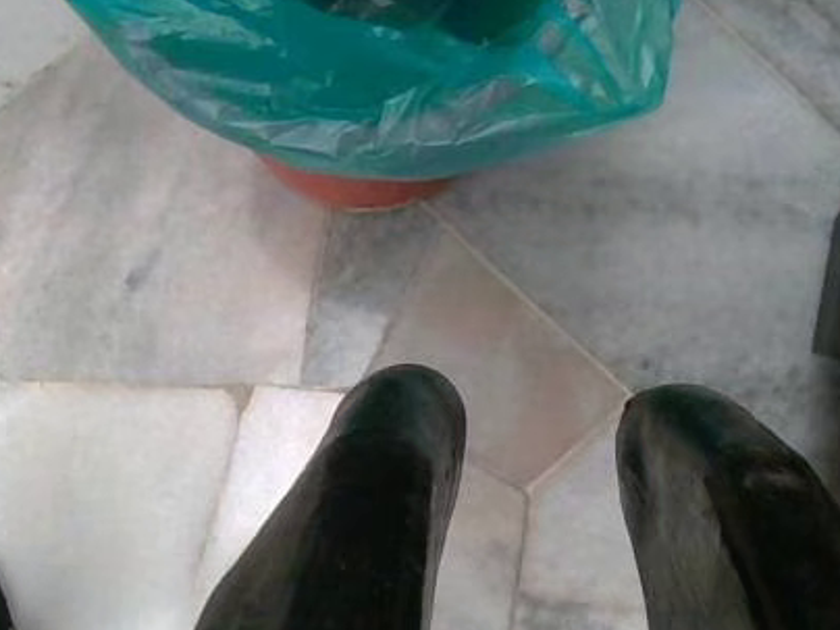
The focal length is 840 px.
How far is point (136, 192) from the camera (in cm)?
65.4
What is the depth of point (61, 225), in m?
0.647
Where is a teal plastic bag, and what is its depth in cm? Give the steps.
Position in the image: (260, 42)
Edge pixels: (90, 24), (670, 24)
Size in pixels = 670 - 90 = 580 px
Real size: about 27.3 cm
Depth = focal length * real size / size in pixels = 840 * 27.3 / 580 = 39.5 cm
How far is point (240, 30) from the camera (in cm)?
39.3
